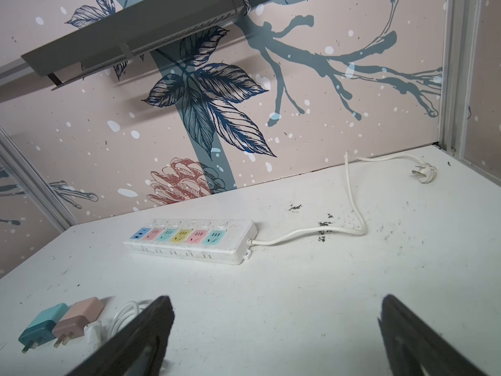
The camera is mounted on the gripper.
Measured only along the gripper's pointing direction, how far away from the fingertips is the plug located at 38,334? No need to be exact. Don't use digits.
one hundred thirty millimetres

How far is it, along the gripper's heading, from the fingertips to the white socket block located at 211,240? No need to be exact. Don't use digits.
two hundred thirty millimetres

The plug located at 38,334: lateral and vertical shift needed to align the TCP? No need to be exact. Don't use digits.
left three hundred fifty-five millimetres and down two hundred forty-three millimetres

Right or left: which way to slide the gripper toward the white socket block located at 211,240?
left

